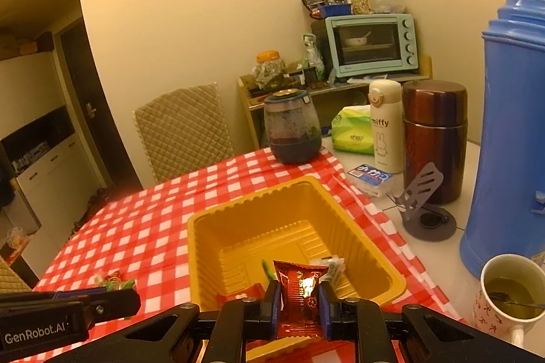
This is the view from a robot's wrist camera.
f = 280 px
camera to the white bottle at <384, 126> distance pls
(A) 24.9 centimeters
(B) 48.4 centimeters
B
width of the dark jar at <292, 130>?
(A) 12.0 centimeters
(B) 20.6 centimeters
A
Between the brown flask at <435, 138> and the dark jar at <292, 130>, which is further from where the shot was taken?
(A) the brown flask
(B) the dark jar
B
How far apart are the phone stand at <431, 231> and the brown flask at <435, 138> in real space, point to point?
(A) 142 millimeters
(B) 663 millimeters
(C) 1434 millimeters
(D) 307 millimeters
A
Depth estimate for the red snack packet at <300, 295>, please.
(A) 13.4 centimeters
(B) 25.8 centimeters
A
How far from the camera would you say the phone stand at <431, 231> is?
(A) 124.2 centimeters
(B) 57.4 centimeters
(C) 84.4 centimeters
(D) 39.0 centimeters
D
